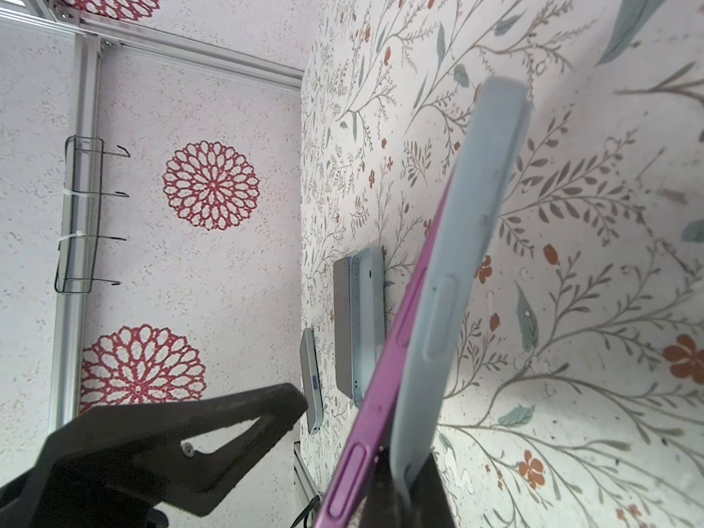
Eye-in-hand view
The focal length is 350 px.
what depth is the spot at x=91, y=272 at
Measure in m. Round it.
Roughly 0.68 metres from the viewpoint.
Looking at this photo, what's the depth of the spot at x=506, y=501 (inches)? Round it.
7 inches, roughly.
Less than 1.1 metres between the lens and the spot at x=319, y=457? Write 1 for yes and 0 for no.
1
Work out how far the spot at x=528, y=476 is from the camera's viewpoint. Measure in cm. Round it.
Around 15 centimetres.
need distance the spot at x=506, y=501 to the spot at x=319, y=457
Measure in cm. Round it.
I'd say 44 centimetres.
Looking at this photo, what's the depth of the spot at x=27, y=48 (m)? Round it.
Approximately 0.70 metres.
